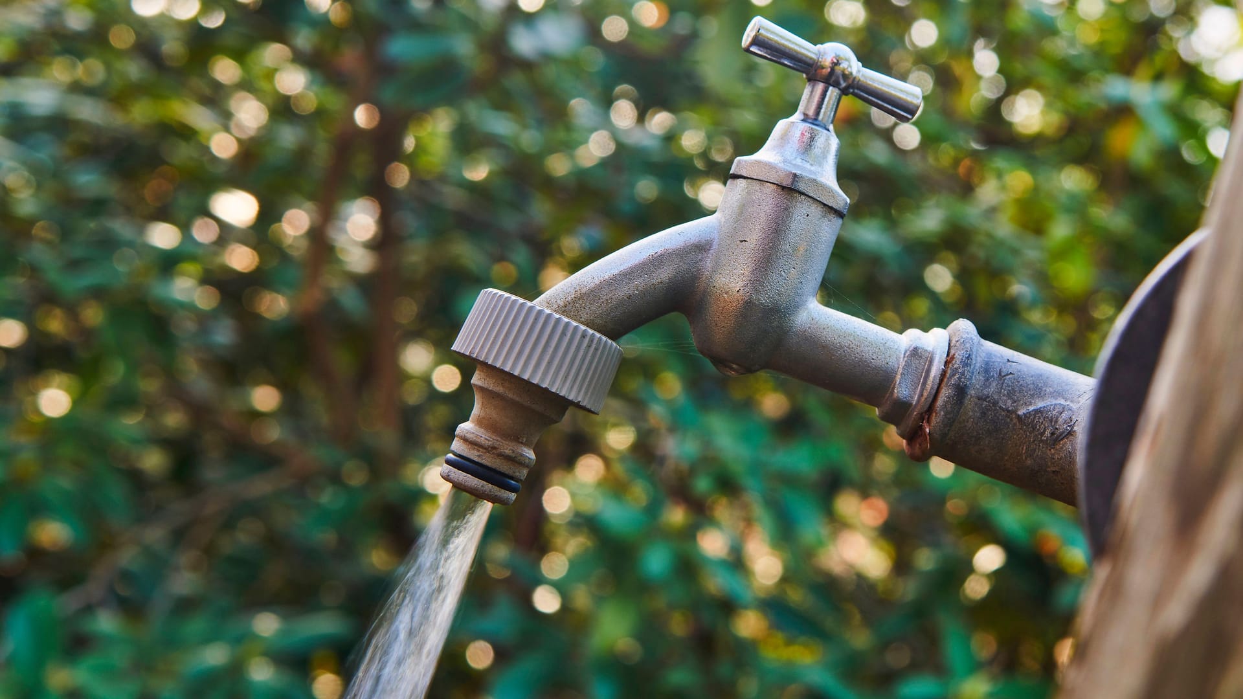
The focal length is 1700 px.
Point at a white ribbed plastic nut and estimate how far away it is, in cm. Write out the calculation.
Pixel: (540, 347)
Endpoints: (466, 316), (612, 380)
Size in pixels = sqrt((612 - 466)**2 + (380 - 316)**2) = 159 px
Actual size ~ 3.4 cm
Distance = focal length * actual size / size in pixels = 1700 * 3.4 / 159 = 36.4 cm
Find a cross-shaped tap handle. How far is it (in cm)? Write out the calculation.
Pixel: (833, 68)
Endpoints: (747, 30), (918, 107)
Size in pixels = sqrt((918 - 747)**2 + (107 - 30)**2) = 188 px
Actual size ~ 4.2 cm
Distance = focal length * actual size / size in pixels = 1700 * 4.2 / 188 = 38.0 cm
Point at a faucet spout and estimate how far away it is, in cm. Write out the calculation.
Pixel: (638, 280)
Endpoints: (560, 315), (715, 243)
Size in pixels = sqrt((715 - 560)**2 + (315 - 243)**2) = 171 px
Actual size ~ 3.9 cm
Distance = focal length * actual size / size in pixels = 1700 * 3.9 / 171 = 38.8 cm
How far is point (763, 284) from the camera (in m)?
0.381
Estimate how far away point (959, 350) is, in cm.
36.5
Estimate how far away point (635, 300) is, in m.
0.385
